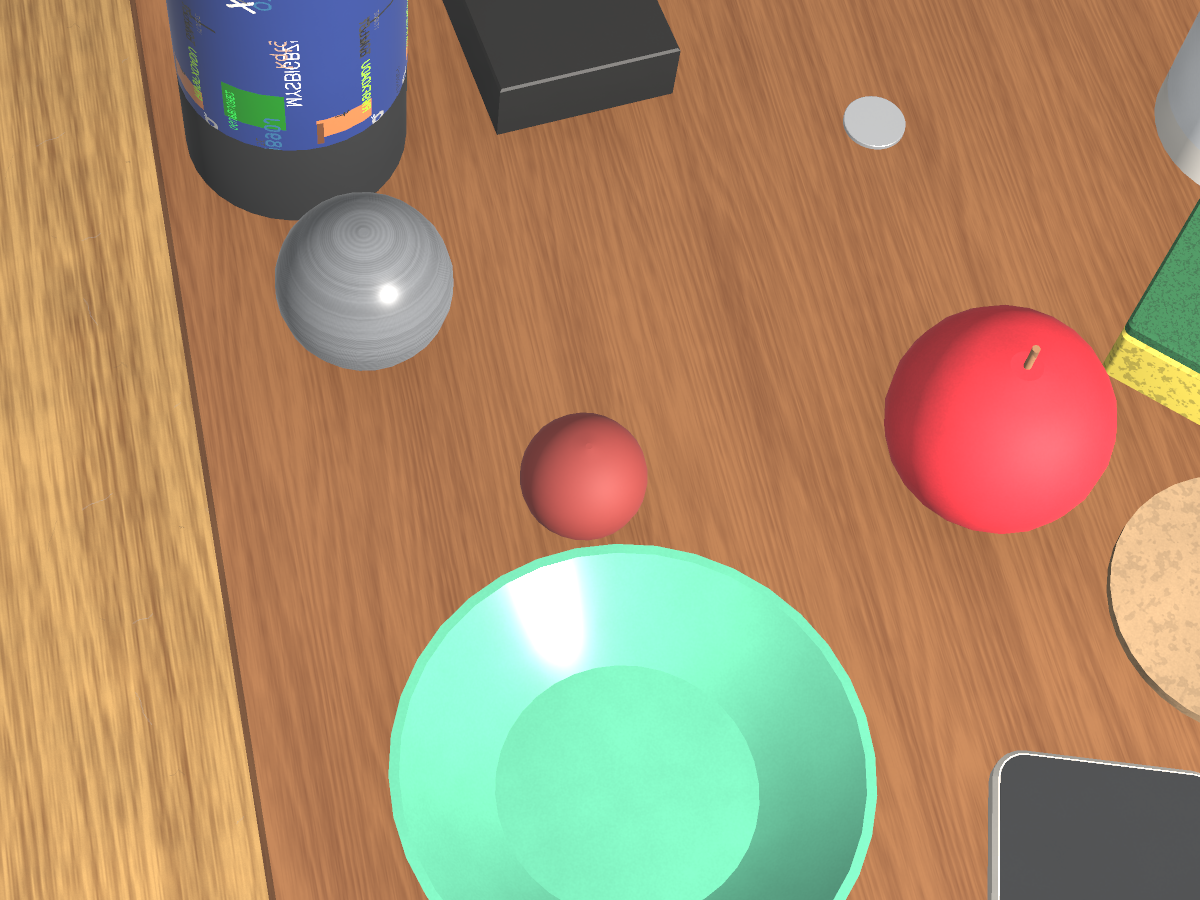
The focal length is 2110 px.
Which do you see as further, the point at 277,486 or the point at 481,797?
the point at 277,486

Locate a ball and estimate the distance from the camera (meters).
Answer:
(364,281), 0.647 meters

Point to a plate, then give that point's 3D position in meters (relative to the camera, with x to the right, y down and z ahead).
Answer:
(631, 740), at (0.009, 0.087, 0.635)

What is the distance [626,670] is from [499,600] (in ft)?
0.151

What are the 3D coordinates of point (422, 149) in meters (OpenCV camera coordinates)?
(-0.062, -0.105, 0.736)

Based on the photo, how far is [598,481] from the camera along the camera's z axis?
2.096 feet

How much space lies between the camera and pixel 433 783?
611 millimetres

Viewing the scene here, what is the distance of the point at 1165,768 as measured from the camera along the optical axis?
643 mm

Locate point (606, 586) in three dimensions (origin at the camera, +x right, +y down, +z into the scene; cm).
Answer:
(0.2, 4.2, 64.3)

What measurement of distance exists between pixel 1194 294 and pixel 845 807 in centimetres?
21.5

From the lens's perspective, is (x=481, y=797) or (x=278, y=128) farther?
(x=278, y=128)

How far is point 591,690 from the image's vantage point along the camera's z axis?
25.27 inches

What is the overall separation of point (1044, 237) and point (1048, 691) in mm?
171

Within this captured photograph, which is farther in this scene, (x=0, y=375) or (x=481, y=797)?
(x=0, y=375)

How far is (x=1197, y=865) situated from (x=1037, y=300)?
203mm

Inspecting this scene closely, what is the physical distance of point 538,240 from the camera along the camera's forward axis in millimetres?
722

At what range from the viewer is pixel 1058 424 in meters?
0.633

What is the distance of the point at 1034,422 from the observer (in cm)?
63.1

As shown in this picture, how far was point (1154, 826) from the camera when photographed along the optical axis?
63.3 cm
